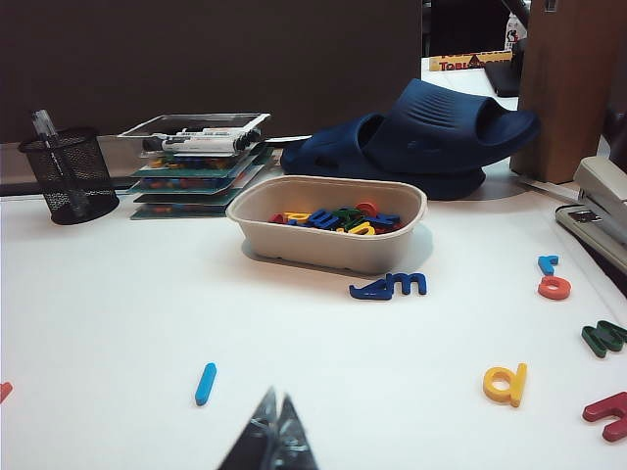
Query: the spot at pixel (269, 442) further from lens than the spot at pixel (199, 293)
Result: no
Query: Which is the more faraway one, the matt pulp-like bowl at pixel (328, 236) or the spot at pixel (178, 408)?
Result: the matt pulp-like bowl at pixel (328, 236)
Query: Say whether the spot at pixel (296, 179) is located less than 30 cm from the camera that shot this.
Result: no
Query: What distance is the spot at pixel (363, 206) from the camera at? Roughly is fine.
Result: 46 cm
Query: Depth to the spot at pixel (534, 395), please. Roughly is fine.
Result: 27 cm
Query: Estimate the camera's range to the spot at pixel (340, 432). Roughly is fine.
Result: 26 cm
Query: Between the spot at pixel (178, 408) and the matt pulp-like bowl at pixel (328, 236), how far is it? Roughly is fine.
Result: 17 cm
